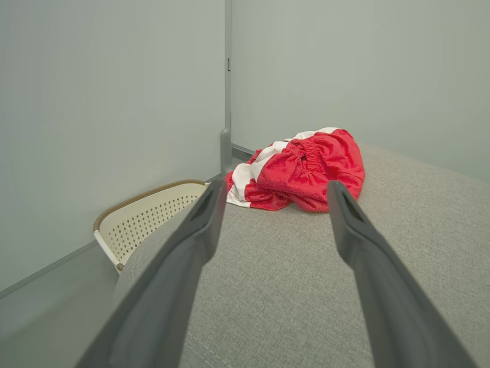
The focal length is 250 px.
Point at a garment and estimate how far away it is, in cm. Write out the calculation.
Position in the image: (285, 175)
Endpoints: (286, 139), (299, 206)
Span in pixels = √((299 − 286)² + (206 − 139)²) = 68 px
Actual span ≈ 8.9 cm
Distance = focal length × actual span ÷ span in pixels = 250 × 8.9 ÷ 68 = 32.7 cm
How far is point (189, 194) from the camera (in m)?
0.764
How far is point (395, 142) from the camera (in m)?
0.781
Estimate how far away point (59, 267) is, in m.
0.557
